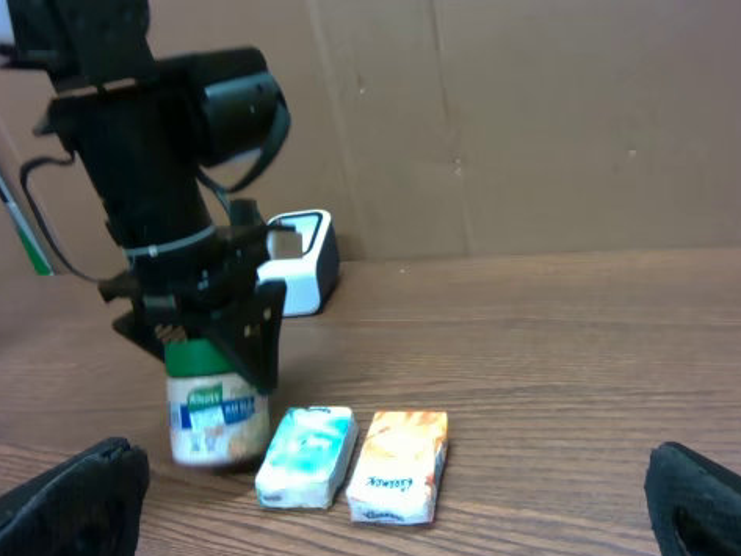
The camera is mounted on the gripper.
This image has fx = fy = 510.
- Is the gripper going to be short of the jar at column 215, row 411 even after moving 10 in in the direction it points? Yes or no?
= No.
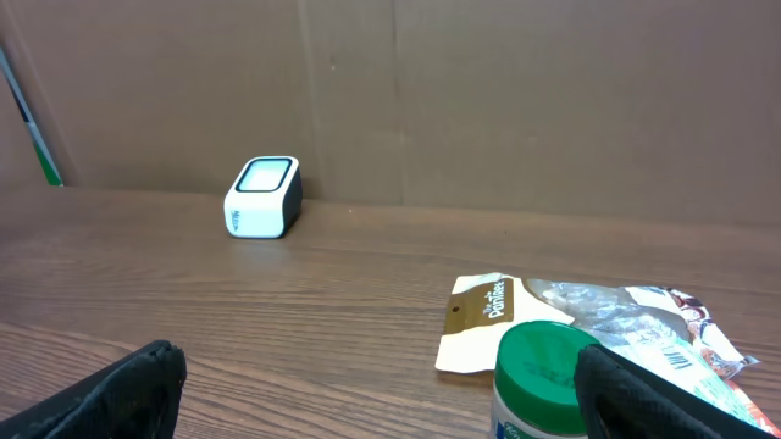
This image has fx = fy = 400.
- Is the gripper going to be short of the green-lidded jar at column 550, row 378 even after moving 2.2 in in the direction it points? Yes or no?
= Yes.
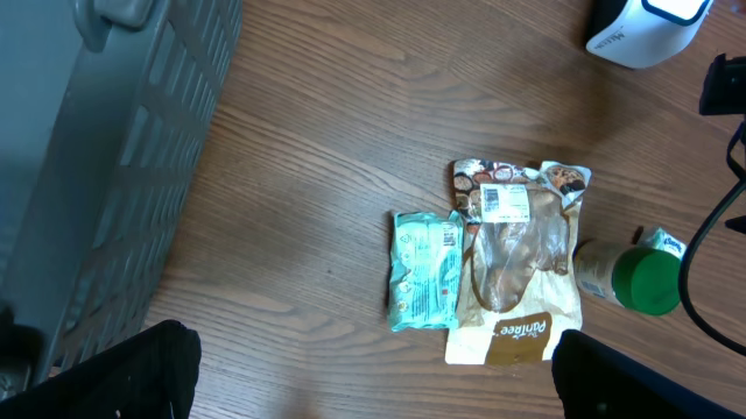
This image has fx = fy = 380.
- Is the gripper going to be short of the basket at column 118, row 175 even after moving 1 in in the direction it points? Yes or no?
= Yes.
